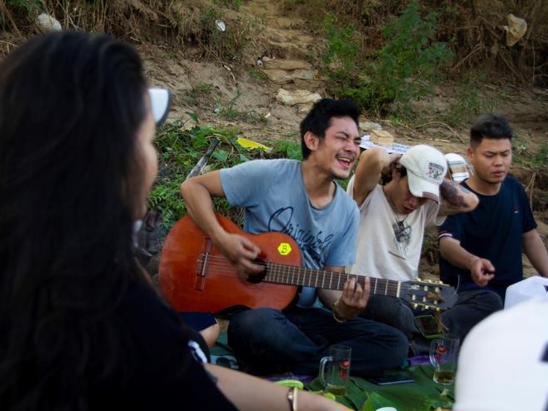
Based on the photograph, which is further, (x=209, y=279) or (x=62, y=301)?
(x=209, y=279)

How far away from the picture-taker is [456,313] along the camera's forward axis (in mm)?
4156

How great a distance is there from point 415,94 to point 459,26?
2.76m

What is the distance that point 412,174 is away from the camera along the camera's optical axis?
3.94 meters

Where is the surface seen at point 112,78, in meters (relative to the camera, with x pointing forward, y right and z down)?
(1.26, -0.30, -0.24)

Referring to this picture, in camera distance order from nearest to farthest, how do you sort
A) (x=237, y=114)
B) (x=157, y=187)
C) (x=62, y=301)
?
(x=62, y=301) < (x=157, y=187) < (x=237, y=114)

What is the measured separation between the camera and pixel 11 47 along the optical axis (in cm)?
658

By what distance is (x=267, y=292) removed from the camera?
12.1 feet

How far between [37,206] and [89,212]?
0.29ft

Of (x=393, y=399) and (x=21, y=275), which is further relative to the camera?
(x=393, y=399)

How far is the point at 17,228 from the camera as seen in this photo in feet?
3.96

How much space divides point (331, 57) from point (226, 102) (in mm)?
1765

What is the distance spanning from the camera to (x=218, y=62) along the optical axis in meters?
8.08

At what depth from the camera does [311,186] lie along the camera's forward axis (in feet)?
12.6

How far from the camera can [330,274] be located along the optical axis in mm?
3517

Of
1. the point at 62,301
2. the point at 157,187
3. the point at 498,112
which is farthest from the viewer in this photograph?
the point at 498,112

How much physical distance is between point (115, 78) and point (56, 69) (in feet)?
0.35

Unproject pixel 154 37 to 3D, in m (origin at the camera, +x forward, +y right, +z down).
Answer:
(7.84, -1.38, -1.93)

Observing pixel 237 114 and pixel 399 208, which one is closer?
pixel 399 208

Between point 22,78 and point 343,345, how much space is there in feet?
8.38

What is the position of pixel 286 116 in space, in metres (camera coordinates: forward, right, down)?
(7.76, 0.14, -1.01)

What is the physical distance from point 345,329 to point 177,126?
3.10 meters

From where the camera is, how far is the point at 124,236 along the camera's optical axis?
1272 mm
